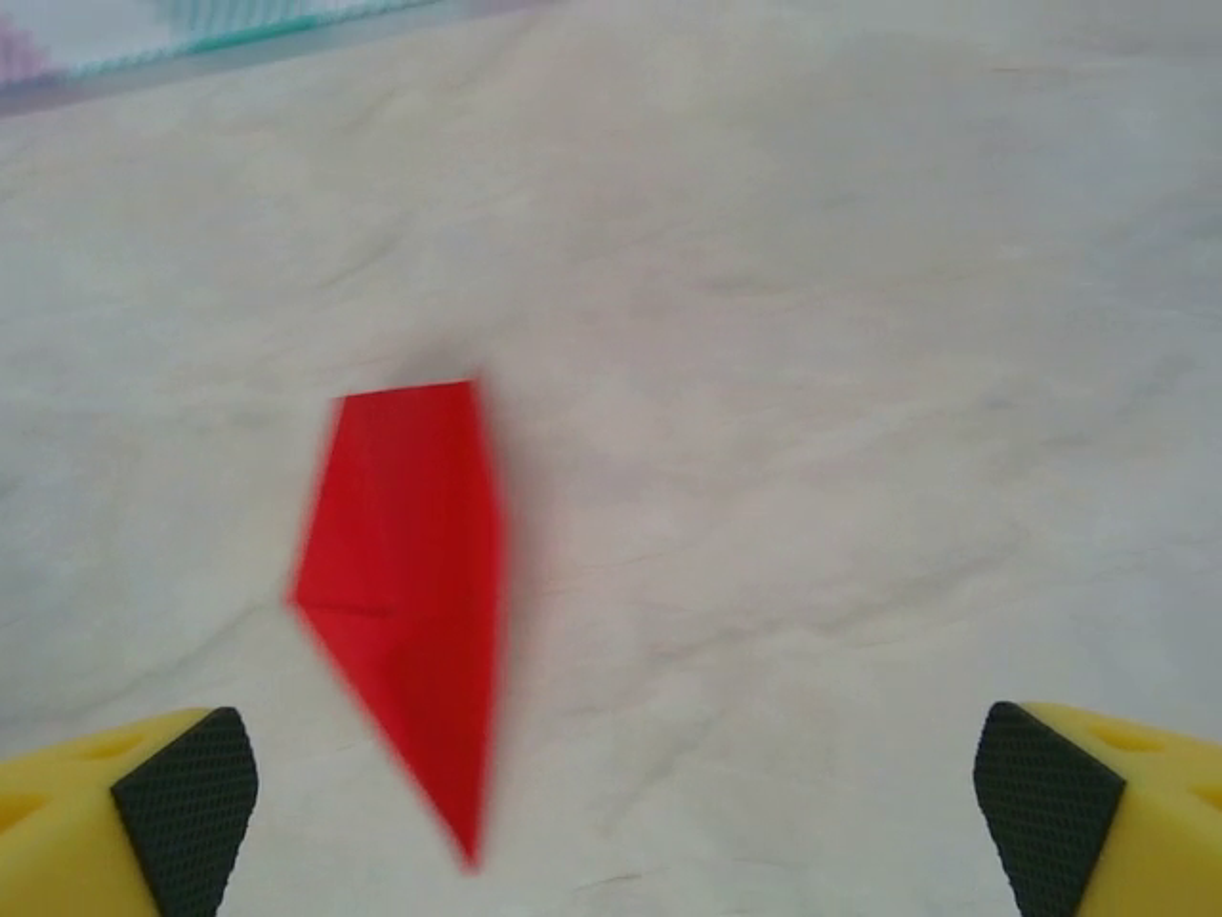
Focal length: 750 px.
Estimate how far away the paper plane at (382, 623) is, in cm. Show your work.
Physical size ≈ 8.1 cm
Opposite edges: (310, 623), (503, 623)
Size in pixels = 503 - 310 = 193 px
Distance from the camera = focal length · physical size / size in pixels = 750 · 8.1 / 193 = 31.5 cm
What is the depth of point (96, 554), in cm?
35.4
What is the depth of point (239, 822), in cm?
9.1
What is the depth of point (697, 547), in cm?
30.9
